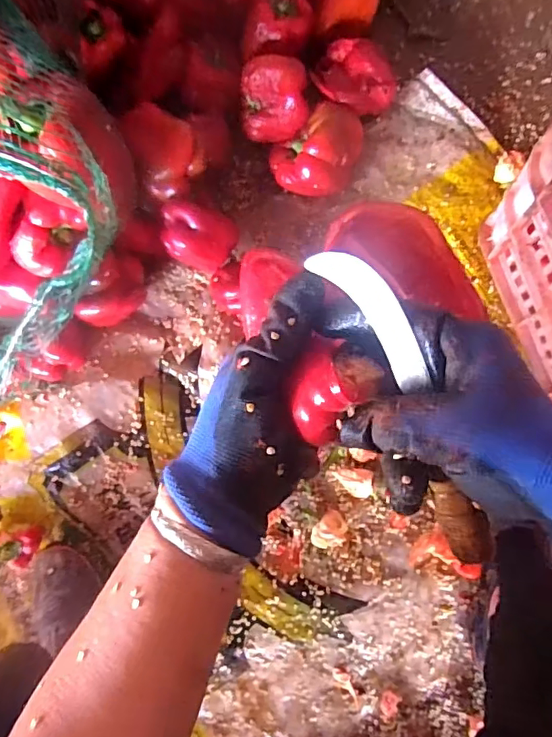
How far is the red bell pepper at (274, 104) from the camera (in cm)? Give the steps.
Endpoints: (274, 54), (274, 143)
Real span ≈ 9.8 cm
Span in the image = 143 - 54 = 89 px
Focal length ≈ 530 px
Depth = focal length * real span / span in the image = 530 * 9.8 / 89 = 58.4 cm
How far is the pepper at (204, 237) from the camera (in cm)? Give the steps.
Endpoints: (161, 237), (237, 237)
Real span ≈ 8.7 cm
Span in the image = 237 - 161 = 76 px
Depth = focal length * real span / span in the image = 530 * 8.7 / 76 = 60.7 cm
